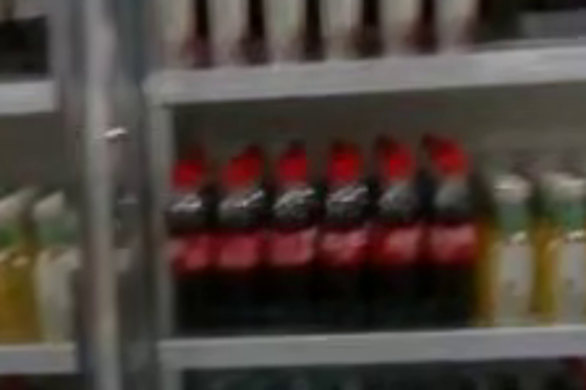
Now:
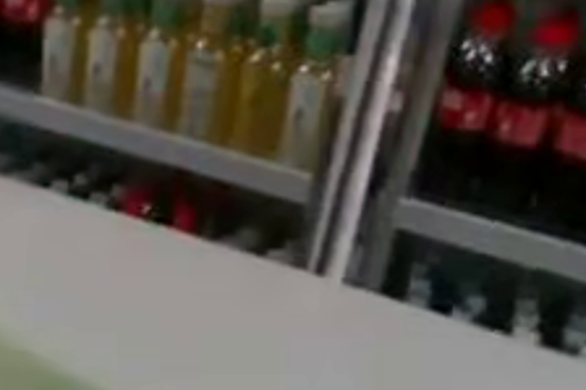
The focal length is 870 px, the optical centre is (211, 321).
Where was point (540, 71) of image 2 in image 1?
[239, 203]
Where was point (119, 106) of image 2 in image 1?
out of view
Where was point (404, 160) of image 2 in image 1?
[157, 309]
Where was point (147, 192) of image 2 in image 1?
out of view
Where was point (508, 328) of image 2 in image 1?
out of view
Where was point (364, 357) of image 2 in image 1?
out of view
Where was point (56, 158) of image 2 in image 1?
out of view
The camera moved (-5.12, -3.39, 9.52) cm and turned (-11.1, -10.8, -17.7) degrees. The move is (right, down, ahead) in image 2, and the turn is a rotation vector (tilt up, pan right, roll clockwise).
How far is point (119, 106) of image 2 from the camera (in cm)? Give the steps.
Match in image 1: out of view, so can't triangulate
Estimated depth ~ 120.7 cm
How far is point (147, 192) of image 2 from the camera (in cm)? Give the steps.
Match in image 1: out of view, so can't triangulate
Estimated depth ~ 130.0 cm
